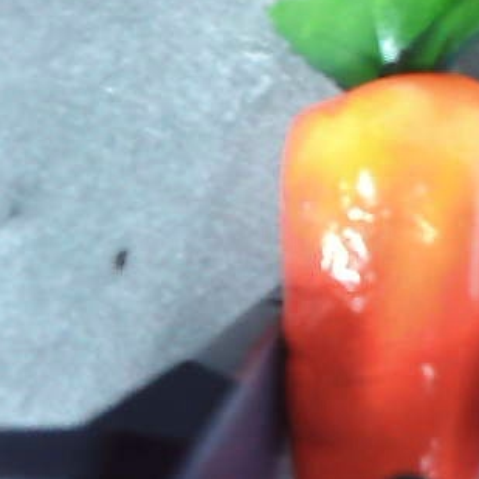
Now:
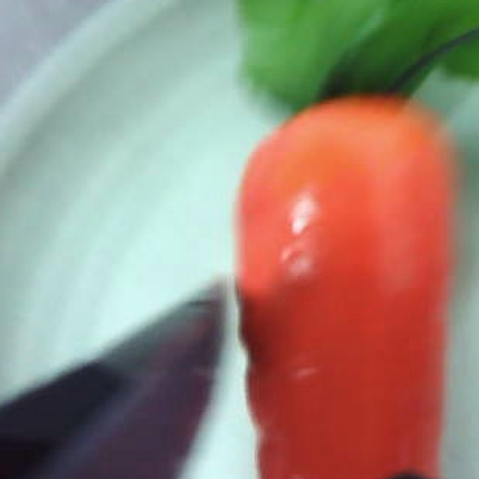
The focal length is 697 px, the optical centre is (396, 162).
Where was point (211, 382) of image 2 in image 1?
on the gripper
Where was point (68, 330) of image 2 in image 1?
out of view
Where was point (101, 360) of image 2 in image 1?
on the gripper
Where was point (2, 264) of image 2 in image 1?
out of view
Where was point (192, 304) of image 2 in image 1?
on the gripper
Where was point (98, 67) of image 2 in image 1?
out of view
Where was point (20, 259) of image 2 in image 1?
out of view
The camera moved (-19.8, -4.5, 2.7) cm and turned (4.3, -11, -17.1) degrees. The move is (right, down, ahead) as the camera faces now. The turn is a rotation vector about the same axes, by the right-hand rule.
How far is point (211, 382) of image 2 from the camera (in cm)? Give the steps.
In image 1: it moves with the camera, so can't triangulate
Estimated depth: about 11.8 cm
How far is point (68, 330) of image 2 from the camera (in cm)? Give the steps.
In image 1: out of view, so can't triangulate
Estimated depth: about 16.2 cm
